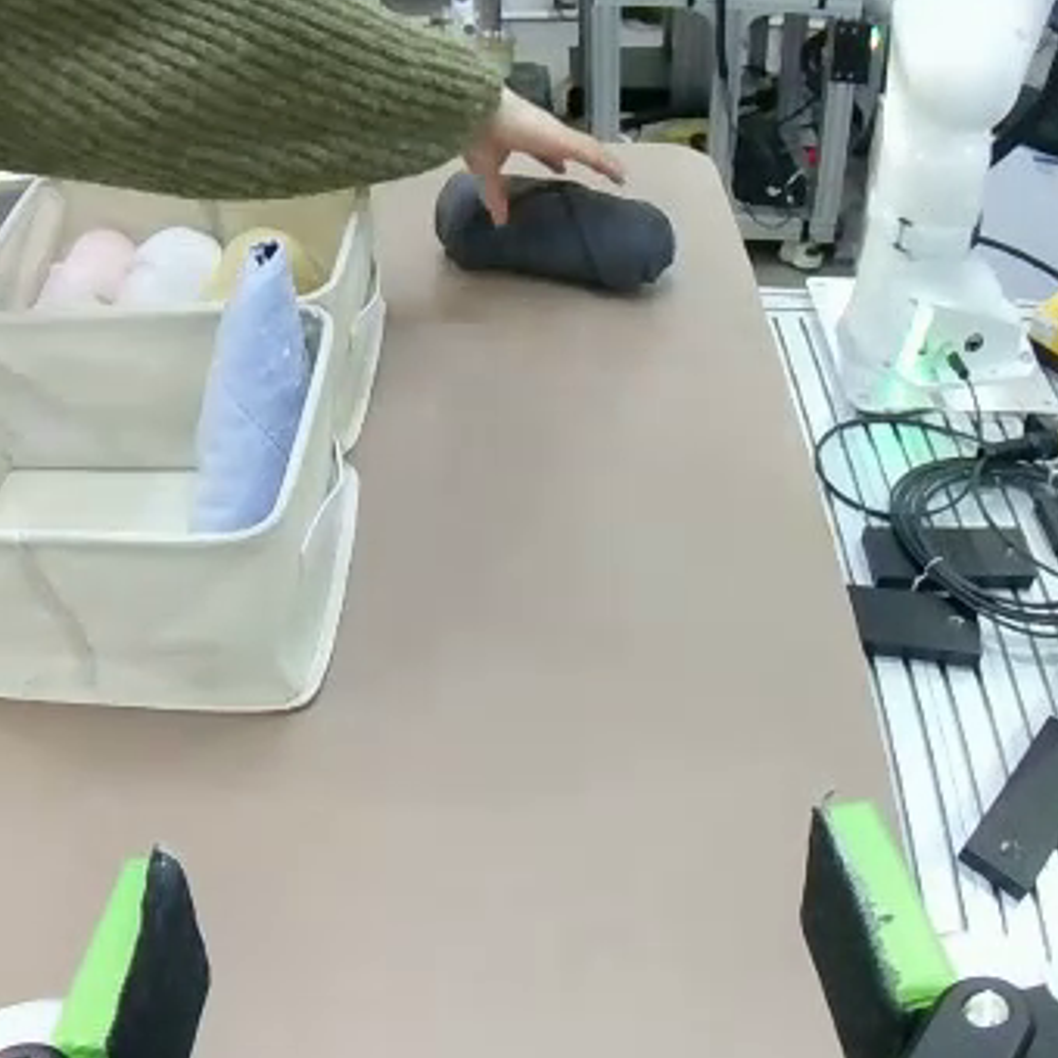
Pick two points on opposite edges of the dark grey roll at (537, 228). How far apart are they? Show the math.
Actual size ≈ 20.6 cm
Endpoints: (438, 214), (672, 249)
Apparent size = √((672 - 438)² + (249 - 214)²) = 237 px
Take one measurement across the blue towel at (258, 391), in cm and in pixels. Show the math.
Actual size ≈ 5.5 cm
Endpoints: (210, 382), (302, 401)
Apparent size = √((302 - 210)² + (401 - 382)²) = 94 px
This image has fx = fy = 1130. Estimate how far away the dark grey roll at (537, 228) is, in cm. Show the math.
Distance from the camera = focal length × actual size / apparent size = 1130 × 20.6 / 237 = 98.2 cm
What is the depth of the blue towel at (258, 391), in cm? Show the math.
Distance from the camera = focal length × actual size / apparent size = 1130 × 5.5 / 94 = 66.1 cm
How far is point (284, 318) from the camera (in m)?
0.650
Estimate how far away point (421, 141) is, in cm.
60.5
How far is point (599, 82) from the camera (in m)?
2.442
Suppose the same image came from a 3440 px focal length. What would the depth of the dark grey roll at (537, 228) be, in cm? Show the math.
Distance from the camera = focal length × actual size / apparent size = 3440 × 20.6 / 237 = 299.0 cm
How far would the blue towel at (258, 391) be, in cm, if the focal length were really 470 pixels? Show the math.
Distance from the camera = focal length × actual size / apparent size = 470 × 5.5 / 94 = 27.5 cm
